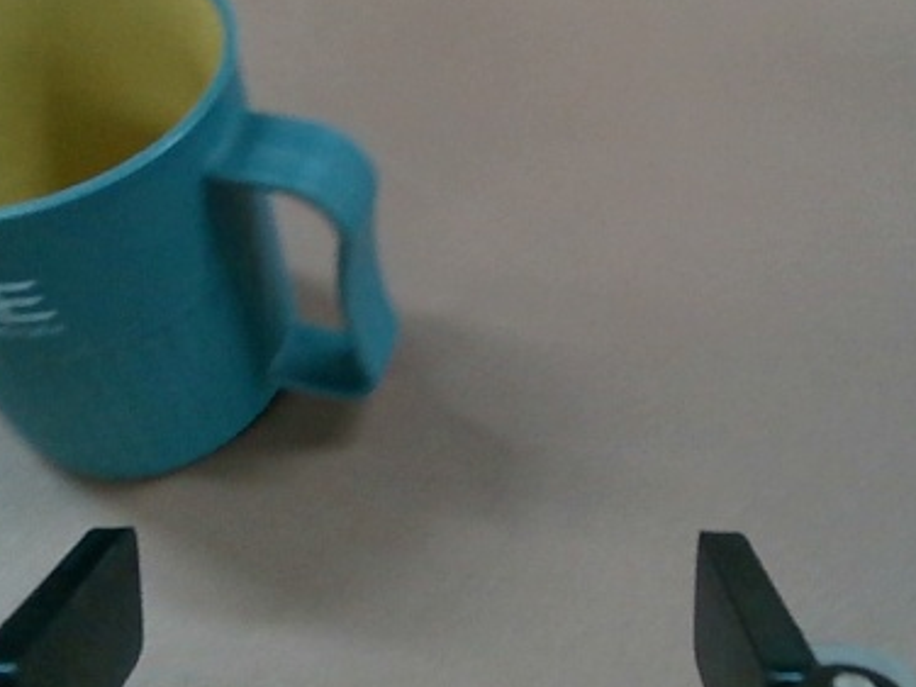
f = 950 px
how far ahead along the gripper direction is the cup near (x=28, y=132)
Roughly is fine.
About 3 in
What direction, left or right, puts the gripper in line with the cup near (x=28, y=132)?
Left
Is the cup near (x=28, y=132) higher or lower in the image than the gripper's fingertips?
Higher
